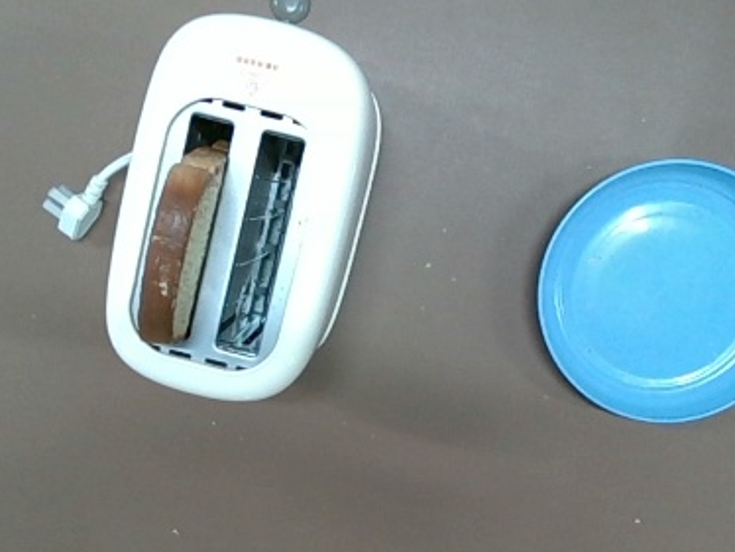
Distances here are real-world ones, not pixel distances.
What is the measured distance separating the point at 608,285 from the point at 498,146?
5.33 inches

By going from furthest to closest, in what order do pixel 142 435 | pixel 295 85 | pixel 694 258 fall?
pixel 142 435
pixel 694 258
pixel 295 85

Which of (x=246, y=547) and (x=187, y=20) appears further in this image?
(x=246, y=547)

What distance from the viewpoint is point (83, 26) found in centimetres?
58.4

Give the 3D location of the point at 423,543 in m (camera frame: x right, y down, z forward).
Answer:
(0.046, 0.220, 0.619)

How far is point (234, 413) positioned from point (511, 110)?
0.322 m

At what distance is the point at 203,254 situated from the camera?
1.383 ft

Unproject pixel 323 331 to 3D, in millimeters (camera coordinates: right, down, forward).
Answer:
(-29, 36, 496)

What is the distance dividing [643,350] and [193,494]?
37.9 centimetres

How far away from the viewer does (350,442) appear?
61.2 cm

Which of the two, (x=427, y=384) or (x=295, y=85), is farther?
(x=427, y=384)

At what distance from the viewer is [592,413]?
1.980 feet

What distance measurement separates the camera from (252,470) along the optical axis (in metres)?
0.617

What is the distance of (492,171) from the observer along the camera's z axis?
1.925 feet

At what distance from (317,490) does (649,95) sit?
0.402 m

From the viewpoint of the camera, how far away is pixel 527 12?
574 millimetres

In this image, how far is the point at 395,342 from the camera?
60.3cm

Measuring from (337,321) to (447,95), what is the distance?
193mm

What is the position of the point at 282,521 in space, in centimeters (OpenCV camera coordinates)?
(-7.1, 20.3, 62.1)

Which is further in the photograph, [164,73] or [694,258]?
[694,258]

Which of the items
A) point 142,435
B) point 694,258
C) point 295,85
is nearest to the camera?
point 295,85

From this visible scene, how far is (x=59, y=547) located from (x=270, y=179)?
394mm

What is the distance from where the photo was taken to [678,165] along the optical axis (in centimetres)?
56.0
